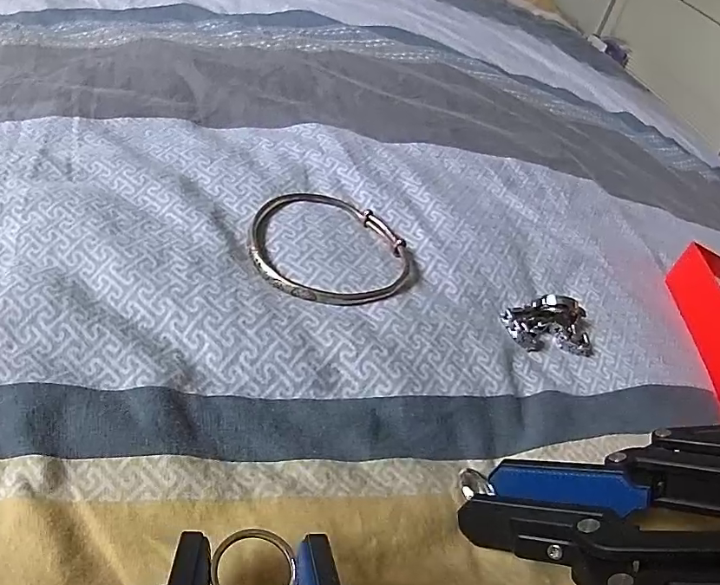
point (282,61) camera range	37.8 cm
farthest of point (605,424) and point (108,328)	point (605,424)
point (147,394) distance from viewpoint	15.0 cm
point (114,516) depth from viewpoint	12.0 cm
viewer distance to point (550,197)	33.5 cm
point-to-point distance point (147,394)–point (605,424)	18.2 cm
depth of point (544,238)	29.1 cm
